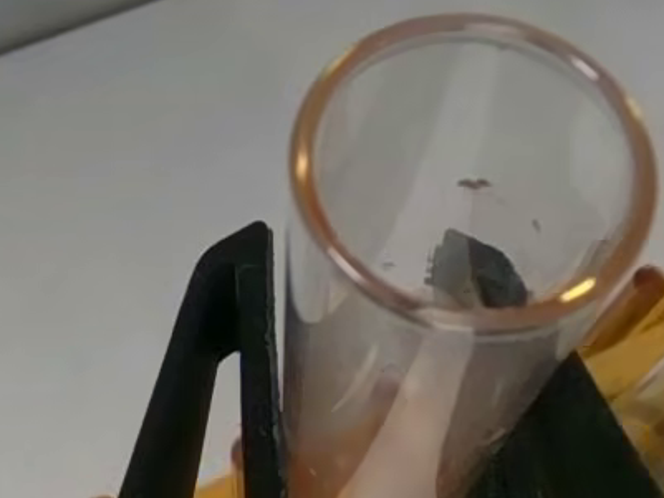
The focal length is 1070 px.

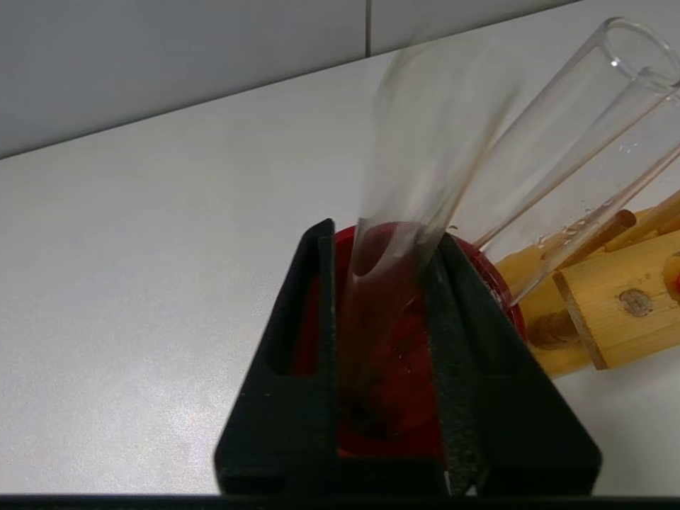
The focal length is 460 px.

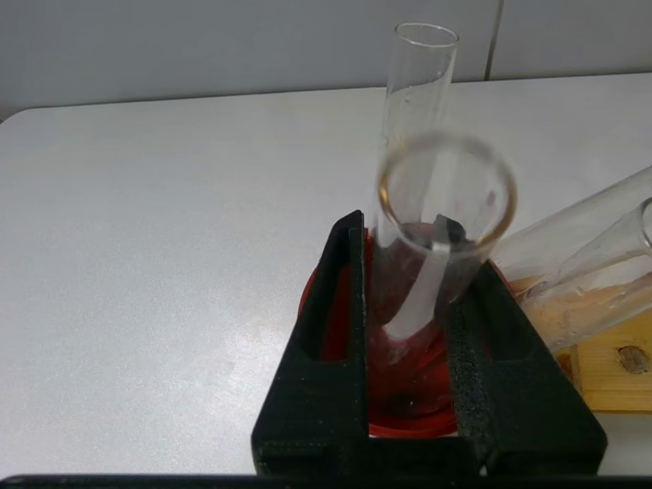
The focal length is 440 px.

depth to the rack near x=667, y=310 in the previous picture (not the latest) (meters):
0.147
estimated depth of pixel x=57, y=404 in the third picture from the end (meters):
0.280
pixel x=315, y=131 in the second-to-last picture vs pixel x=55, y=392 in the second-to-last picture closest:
pixel x=55, y=392 in the second-to-last picture
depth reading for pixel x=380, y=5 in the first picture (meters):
0.346
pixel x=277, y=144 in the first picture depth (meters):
0.321
